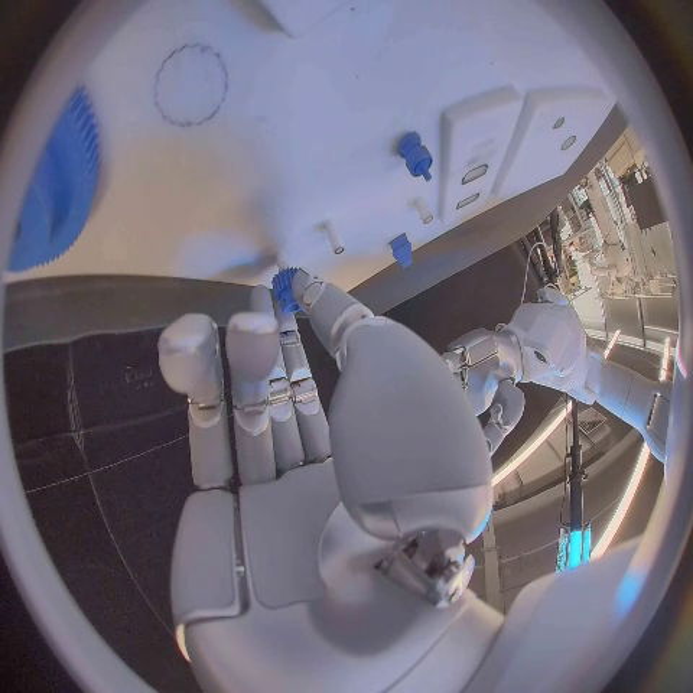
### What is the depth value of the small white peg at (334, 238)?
Around 12.5 cm.

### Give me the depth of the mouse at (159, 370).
No mouse visible.

